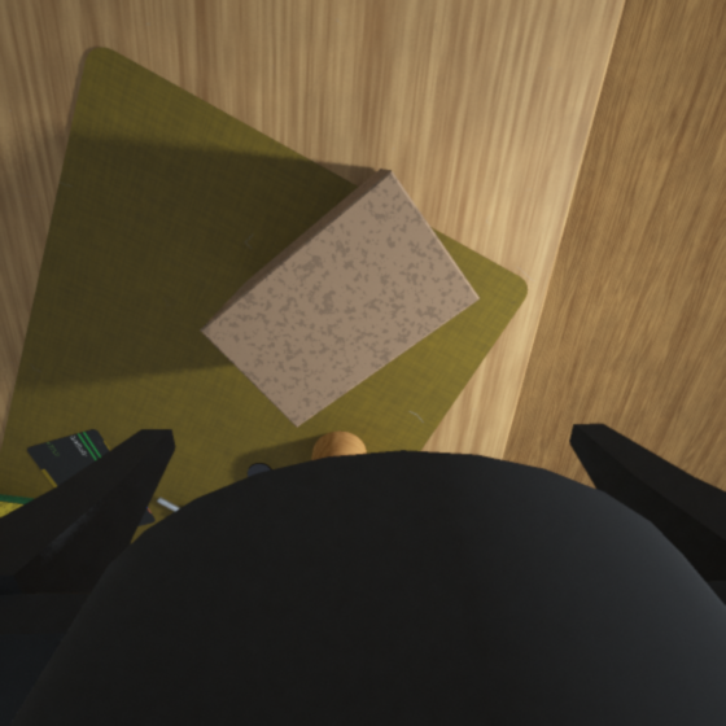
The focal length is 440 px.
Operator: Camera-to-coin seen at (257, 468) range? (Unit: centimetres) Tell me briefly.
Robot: 31 cm, roughly.
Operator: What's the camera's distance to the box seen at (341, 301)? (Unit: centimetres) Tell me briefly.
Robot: Looks like 17 cm.
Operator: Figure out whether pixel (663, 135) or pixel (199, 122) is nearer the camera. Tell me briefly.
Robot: I'd say pixel (199, 122).
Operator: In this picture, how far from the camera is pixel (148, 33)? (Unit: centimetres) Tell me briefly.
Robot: The depth is 21 cm.
